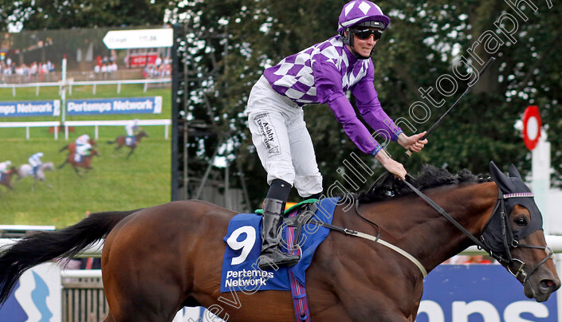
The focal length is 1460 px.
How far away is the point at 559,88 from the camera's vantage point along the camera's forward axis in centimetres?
2600

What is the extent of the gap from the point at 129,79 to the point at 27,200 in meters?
2.58

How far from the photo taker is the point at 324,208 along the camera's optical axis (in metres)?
7.52

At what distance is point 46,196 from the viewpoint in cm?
2324

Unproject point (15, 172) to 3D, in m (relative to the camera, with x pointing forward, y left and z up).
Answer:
(23.48, 4.28, -0.19)

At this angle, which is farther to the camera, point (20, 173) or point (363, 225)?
point (20, 173)

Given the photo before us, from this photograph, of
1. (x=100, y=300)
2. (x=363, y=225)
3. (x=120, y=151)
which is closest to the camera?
(x=363, y=225)

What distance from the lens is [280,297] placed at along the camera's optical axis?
7249mm

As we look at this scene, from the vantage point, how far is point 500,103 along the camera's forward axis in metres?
25.8

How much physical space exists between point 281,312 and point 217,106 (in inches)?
868

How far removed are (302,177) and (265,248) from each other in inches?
34.1

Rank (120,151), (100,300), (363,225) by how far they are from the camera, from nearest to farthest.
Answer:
(363,225) < (100,300) < (120,151)

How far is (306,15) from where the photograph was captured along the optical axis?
1013 inches

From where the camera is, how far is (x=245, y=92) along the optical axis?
1000 inches

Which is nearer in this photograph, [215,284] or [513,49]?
[215,284]

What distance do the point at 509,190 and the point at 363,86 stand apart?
145cm

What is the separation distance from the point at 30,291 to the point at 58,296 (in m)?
0.19

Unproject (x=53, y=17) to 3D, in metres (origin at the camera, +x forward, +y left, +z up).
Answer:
(32.05, 5.00, 3.15)

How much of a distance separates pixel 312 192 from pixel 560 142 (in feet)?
59.4

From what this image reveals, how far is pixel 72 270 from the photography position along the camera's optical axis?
11.0 metres

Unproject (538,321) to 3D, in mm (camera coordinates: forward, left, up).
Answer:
(8760, -1551, -967)

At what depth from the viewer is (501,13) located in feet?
77.5
